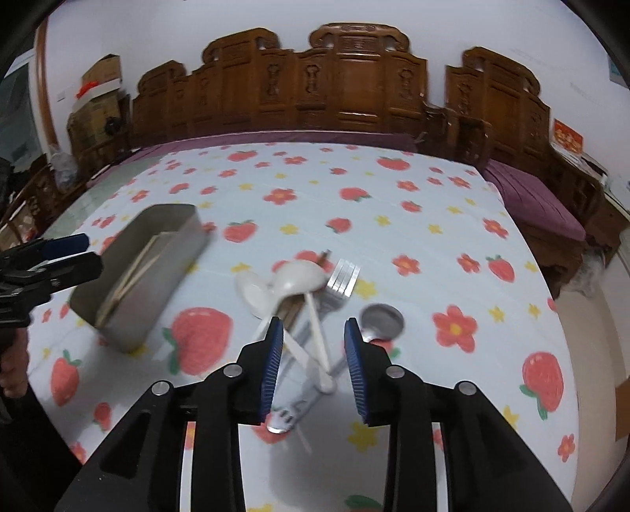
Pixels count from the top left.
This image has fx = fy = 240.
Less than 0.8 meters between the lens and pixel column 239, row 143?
No

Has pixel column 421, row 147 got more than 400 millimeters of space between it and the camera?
Yes

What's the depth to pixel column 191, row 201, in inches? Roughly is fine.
16 inches from the camera.

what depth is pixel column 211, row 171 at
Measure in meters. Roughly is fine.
Close to 0.52 meters.

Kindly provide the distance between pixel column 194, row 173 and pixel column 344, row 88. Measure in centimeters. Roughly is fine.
My estimate is 94 centimeters.

